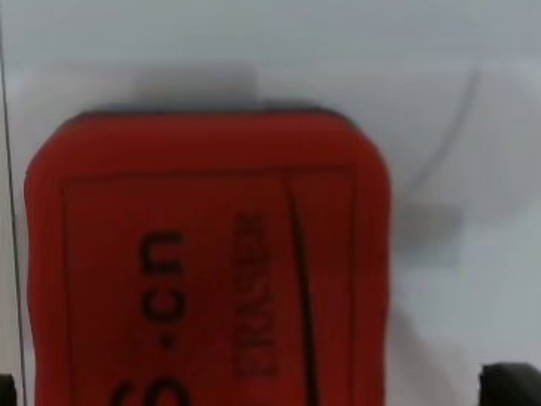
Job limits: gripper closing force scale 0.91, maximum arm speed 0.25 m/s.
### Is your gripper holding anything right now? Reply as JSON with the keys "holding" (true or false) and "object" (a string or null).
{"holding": false, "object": null}

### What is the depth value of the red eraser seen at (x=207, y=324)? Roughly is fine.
I'd say 15 centimetres.

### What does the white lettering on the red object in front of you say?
The lettering is dark, not white; it includes "S.cn" and "ERASER".

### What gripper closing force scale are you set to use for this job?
The gripper closing force scale is set to 0.91.

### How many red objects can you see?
Just one

